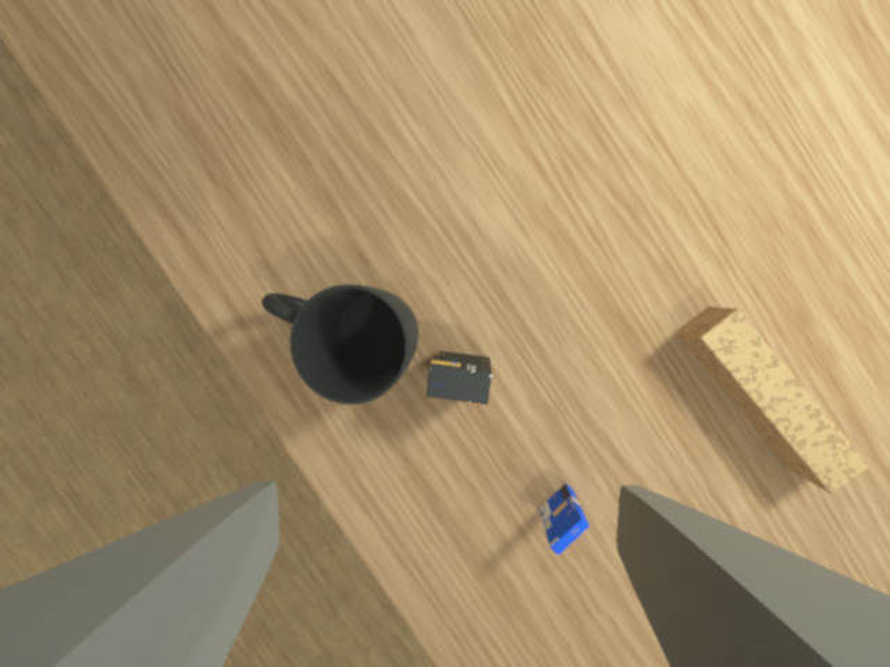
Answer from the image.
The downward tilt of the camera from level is 83 deg.
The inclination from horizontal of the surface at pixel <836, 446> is 0 deg.
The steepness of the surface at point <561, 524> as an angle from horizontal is 90 deg.
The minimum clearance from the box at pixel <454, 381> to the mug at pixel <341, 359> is 0.5 in.
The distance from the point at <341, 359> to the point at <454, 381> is 4.0 in.
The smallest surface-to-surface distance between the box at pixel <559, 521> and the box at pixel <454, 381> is 3.9 in.
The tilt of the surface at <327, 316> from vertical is 4 deg.
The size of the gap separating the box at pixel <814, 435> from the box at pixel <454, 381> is 5.4 in.
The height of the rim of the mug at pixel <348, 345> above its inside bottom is 2.9 in.
